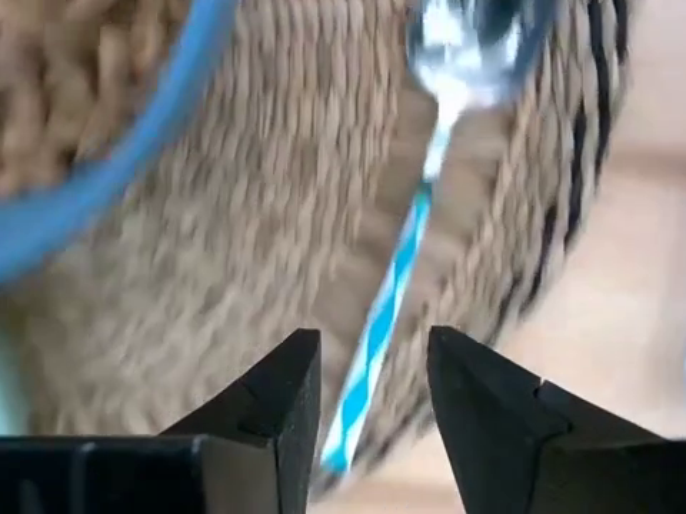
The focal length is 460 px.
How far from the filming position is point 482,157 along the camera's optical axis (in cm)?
14.4

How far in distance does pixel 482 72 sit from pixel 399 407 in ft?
0.374

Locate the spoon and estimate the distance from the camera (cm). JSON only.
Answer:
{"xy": [433, 143], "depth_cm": 14.3}

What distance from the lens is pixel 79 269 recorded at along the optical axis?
15.4 centimetres

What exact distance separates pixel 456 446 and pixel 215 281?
97 mm

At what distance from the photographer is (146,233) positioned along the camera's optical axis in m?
0.150

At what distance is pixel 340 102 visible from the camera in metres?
0.140

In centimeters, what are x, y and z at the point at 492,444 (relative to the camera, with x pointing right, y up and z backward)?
(2.4, -3.0, -7.3)

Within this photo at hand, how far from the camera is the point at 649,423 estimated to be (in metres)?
0.171

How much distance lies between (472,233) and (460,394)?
7.6 centimetres

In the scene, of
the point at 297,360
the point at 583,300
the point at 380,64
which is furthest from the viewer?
the point at 583,300

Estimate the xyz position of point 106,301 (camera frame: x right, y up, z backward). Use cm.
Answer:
(-8.1, -1.5, -15.7)

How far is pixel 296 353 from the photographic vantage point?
0.087m

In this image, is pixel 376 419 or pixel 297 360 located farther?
pixel 376 419

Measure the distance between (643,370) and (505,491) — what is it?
127mm

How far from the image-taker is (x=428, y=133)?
0.467 feet

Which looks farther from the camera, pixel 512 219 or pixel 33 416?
pixel 33 416

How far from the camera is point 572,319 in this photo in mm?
160
